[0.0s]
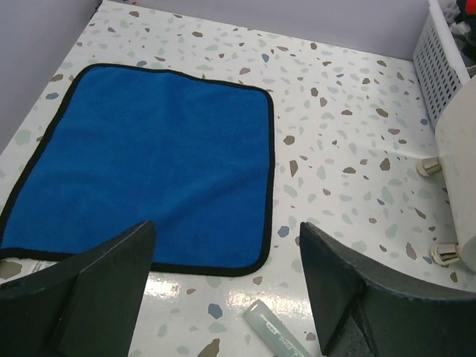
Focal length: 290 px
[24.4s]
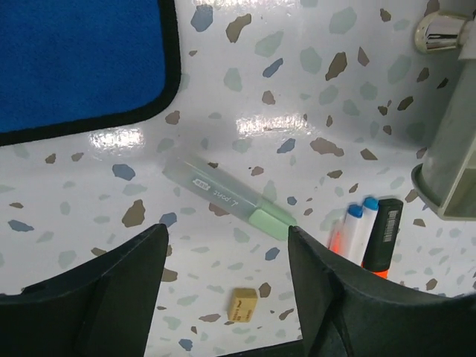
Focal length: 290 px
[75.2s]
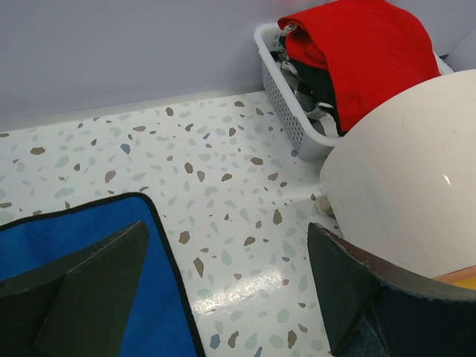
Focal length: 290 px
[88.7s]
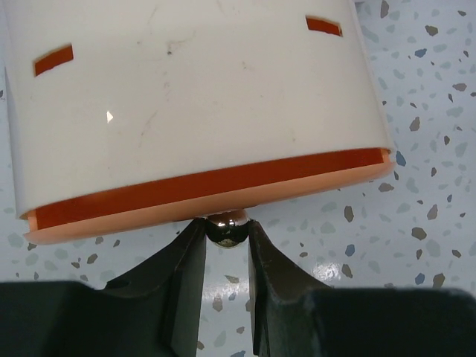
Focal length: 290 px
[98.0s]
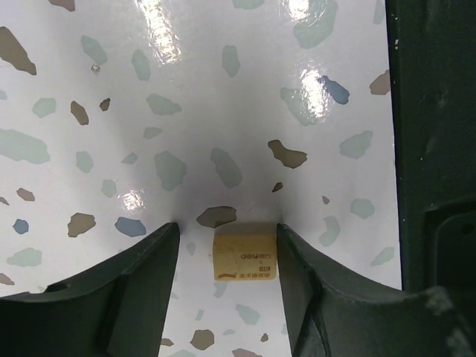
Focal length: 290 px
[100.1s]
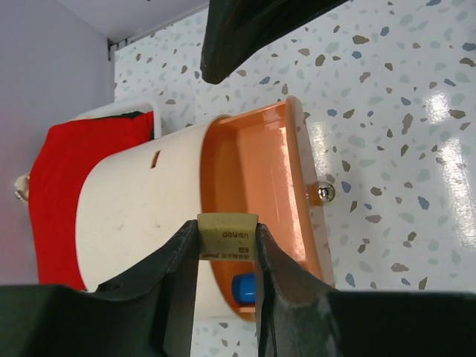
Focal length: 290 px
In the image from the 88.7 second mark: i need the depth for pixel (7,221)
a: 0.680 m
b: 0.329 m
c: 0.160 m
b
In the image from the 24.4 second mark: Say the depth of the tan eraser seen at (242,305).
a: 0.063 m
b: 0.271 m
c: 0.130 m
b
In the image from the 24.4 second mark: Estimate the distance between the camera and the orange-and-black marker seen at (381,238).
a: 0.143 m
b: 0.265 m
b
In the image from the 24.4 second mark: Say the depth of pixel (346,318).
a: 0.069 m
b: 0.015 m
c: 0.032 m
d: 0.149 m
a
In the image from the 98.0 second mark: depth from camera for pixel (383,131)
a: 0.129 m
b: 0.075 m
a
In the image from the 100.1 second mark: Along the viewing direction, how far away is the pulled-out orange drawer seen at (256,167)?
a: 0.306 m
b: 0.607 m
a
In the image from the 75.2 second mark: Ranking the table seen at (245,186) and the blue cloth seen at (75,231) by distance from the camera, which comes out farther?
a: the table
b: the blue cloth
a
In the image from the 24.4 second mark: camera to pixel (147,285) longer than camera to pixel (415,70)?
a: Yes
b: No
b
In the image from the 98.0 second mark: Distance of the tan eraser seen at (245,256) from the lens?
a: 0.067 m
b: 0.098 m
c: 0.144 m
c
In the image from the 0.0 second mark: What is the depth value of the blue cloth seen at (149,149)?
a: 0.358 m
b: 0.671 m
a
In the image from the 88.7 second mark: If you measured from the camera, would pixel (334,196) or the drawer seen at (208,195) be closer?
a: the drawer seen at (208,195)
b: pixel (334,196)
a
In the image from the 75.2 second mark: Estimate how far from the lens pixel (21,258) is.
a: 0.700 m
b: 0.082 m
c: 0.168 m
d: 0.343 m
d
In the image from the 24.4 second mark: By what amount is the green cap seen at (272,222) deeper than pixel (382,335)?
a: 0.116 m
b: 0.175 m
b
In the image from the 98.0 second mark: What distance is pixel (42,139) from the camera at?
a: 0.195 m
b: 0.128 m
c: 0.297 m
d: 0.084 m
b
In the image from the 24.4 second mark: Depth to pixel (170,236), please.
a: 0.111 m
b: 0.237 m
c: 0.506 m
b
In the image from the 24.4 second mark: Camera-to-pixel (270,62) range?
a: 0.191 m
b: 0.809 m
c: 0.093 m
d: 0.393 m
a
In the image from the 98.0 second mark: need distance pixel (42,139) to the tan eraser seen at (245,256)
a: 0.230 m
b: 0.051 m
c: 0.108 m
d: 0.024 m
c
